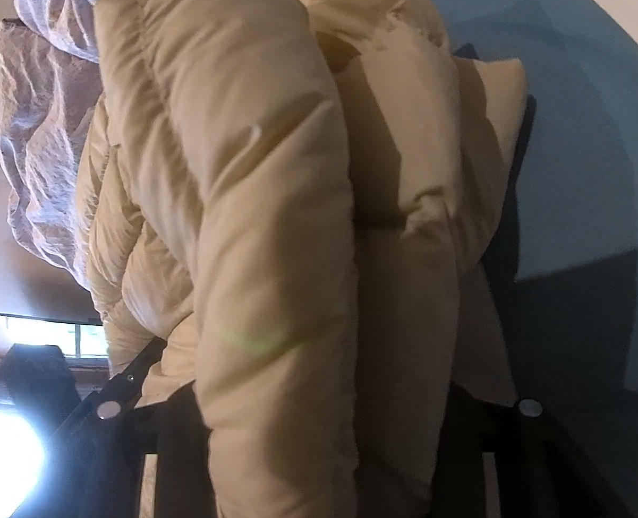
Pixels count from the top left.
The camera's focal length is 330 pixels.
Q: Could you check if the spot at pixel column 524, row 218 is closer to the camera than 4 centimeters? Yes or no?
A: no
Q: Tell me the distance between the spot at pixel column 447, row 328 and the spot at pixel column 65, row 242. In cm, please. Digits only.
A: 75.9
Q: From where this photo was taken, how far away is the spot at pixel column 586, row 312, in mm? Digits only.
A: 74
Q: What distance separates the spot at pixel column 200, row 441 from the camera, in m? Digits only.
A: 0.062
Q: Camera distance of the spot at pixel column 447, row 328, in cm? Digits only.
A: 6.8
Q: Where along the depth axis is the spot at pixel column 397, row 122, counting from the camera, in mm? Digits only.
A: 70
